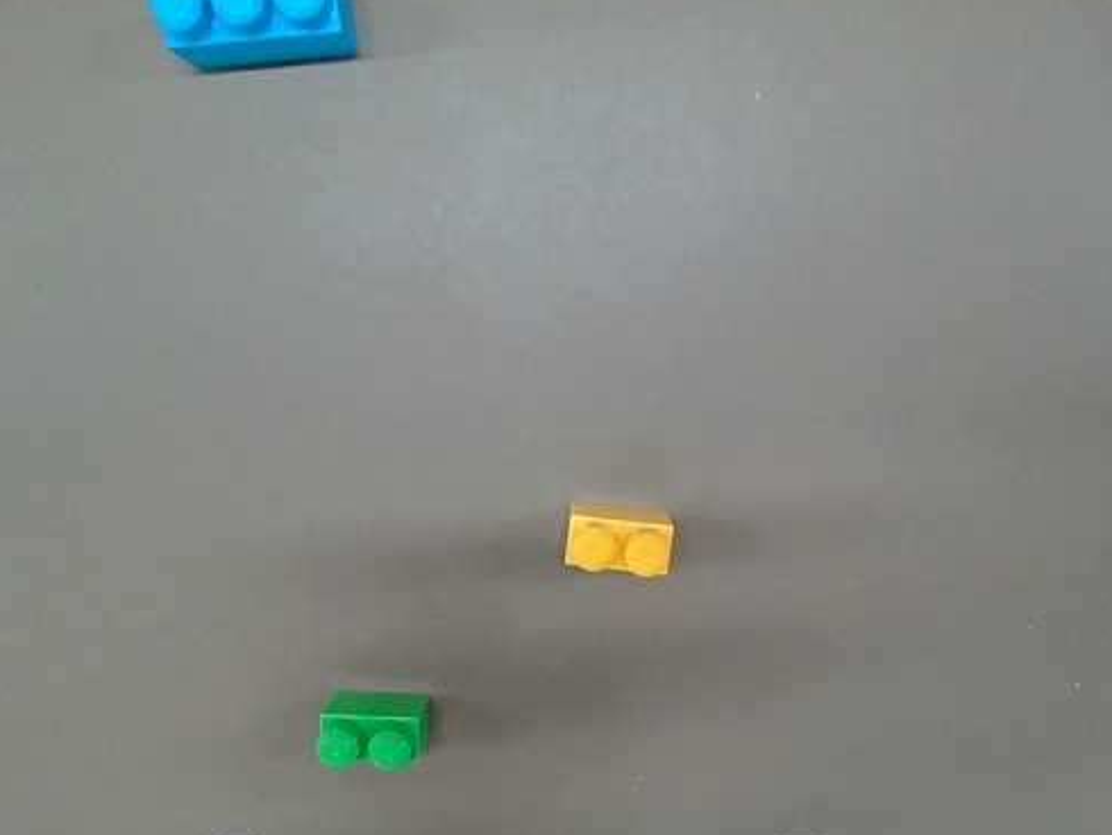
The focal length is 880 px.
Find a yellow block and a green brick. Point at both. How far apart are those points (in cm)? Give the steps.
Yellow block: pixel (627, 541), depth ≈ 51.7 cm
Green brick: pixel (371, 724), depth ≈ 54.8 cm
Gap in the image plane ≈ 19.6 cm
Depth gap = 54.8 - 51.7 = 3.1 cm
Distance = sqrt(gap in the image plane^2 + depth gap^2) = sqrt(19.6^2 + 3.1^2) = 19.8 cm
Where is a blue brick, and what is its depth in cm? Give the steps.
Pixel: (228, 21)
Opposite edges: (157, 22), (352, 22)
Apparent size = 352 - 157 = 195 px
True size ≈ 9.8 cm
Distance = focal length * true size / apparent size = 880 * 9.8 / 195 = 44.2 cm
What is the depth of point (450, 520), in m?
0.56
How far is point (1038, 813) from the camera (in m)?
0.61
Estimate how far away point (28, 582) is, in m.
0.56
